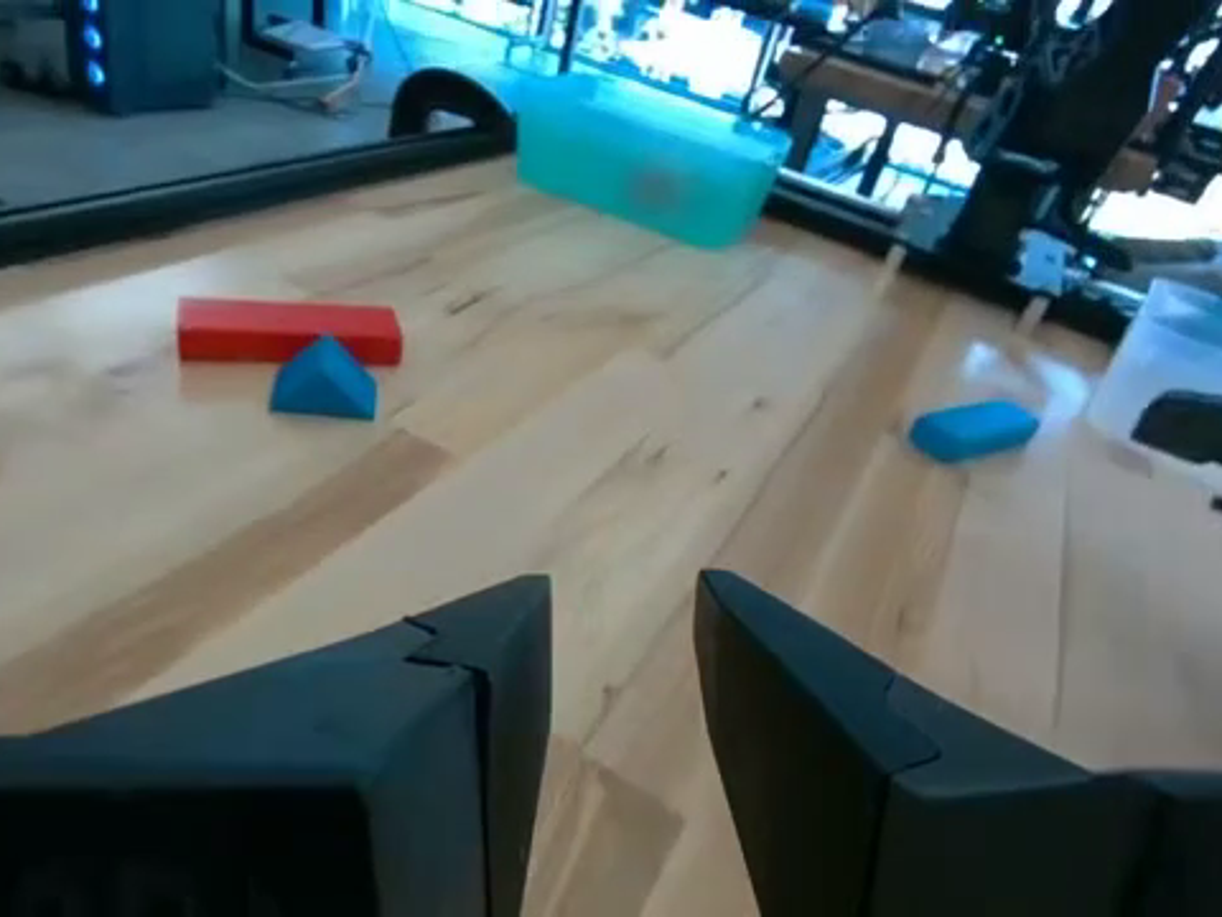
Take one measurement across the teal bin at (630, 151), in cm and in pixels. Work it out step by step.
Actual span ≈ 18.4 cm
Edge pixels: (518, 119), (763, 196)
Span in pixels = sqrt((763 - 518)^2 + (196 - 119)^2) = 257 px
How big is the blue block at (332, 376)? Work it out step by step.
Actual span ≈ 3.8 cm
Edge pixels: (278, 372), (374, 380)
Span in pixels = sqrt((374 - 278)^2 + (380 - 372)^2) = 96 px
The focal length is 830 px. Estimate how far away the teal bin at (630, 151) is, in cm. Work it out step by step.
Depth = focal length * actual span / span in pixels = 830 * 18.4 / 257 = 59.4 cm
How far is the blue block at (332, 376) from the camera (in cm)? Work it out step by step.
Depth = focal length * actual span / span in pixels = 830 * 3.8 / 96 = 32.9 cm
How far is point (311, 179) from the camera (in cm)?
51.1
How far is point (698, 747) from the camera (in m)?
0.234
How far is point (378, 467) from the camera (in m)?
0.307
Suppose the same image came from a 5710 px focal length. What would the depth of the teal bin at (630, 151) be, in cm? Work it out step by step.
Depth = focal length * actual span / span in pixels = 5710 * 18.4 / 257 = 408.8 cm
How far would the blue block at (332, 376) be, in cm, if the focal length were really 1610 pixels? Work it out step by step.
Depth = focal length * actual span / span in pixels = 1610 * 3.8 / 96 = 63.7 cm
